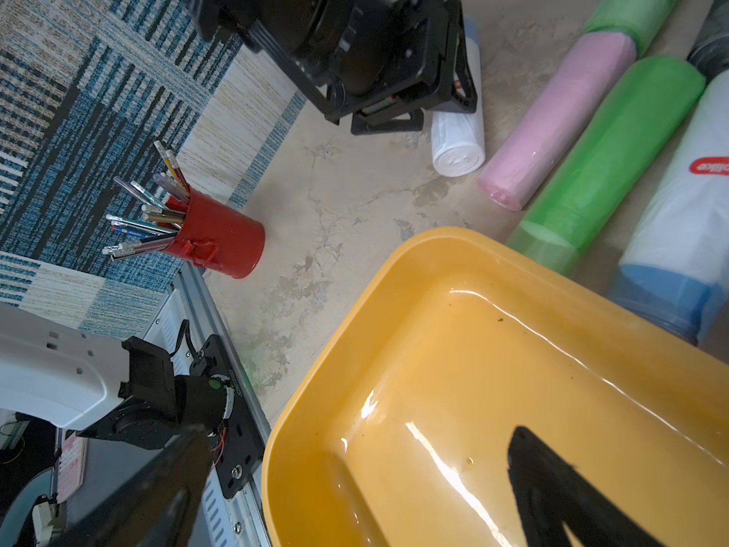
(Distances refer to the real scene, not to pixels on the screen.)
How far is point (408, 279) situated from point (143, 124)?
0.496 meters

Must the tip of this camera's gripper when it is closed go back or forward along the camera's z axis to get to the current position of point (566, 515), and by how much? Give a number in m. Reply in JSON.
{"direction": "back", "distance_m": 0.023}

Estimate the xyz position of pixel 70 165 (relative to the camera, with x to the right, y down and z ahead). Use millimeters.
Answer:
(-440, -150, 445)

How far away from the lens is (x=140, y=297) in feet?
1.987

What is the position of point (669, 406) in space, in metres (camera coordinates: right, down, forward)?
(0.170, 0.069, 0.174)

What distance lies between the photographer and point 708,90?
0.187m

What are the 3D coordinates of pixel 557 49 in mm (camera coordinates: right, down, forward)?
(178, -192, 285)

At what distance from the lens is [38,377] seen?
0.229m

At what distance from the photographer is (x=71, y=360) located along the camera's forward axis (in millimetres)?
251

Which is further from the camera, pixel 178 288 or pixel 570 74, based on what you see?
pixel 178 288

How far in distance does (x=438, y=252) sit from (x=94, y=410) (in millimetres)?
322

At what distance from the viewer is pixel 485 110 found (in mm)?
311

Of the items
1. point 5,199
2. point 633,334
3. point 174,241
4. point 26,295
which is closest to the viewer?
point 633,334

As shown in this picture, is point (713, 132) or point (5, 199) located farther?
point (5, 199)

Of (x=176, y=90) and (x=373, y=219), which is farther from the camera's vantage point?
(x=176, y=90)

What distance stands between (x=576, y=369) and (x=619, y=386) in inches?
0.91

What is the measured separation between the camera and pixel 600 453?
0.621 feet

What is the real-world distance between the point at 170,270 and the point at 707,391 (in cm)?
72.6

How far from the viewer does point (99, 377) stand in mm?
265

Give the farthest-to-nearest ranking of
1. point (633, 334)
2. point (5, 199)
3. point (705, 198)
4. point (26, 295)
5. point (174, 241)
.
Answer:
point (26, 295), point (5, 199), point (174, 241), point (705, 198), point (633, 334)

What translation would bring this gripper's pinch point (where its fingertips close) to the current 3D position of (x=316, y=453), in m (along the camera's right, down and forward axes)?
(-0.041, 0.099, 0.178)

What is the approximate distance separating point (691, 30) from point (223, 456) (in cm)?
56.9

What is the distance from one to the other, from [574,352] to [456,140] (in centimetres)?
18.2

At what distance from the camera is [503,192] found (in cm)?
24.6

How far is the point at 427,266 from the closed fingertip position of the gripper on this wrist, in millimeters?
167

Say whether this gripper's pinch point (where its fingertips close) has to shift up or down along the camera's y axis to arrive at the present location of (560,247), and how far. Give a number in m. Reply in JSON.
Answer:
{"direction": "up", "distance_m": 0.066}

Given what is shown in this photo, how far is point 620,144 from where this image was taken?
0.202 meters
